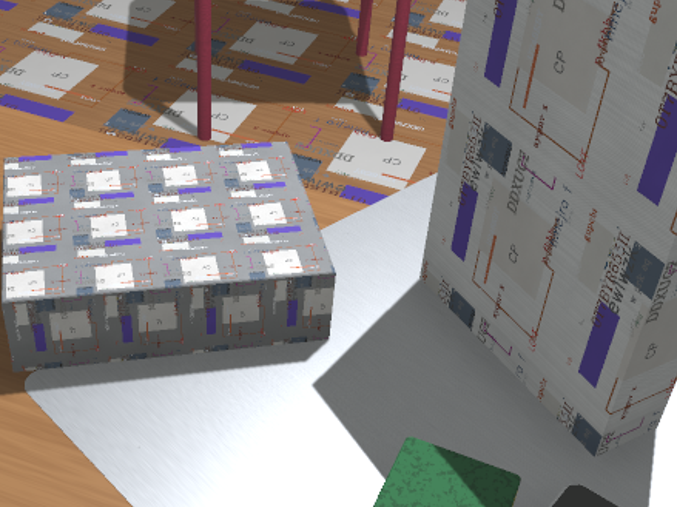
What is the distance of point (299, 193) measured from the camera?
737 millimetres

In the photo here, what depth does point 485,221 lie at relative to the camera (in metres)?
0.675

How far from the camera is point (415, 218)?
32.67 inches

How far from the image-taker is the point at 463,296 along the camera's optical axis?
2.368ft

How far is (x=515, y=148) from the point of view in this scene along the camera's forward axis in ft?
2.059

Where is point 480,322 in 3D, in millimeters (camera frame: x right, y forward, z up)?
(99, 712, -49)

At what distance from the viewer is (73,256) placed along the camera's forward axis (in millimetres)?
659

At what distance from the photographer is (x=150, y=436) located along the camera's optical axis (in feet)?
2.045

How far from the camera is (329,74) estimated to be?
234.9cm

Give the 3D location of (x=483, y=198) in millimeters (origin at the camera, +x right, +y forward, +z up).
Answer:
(95, 670, 36)

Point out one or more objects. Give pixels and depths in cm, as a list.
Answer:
- box (608, 133): 55.5 cm

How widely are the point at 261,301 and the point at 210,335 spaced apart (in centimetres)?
4.2
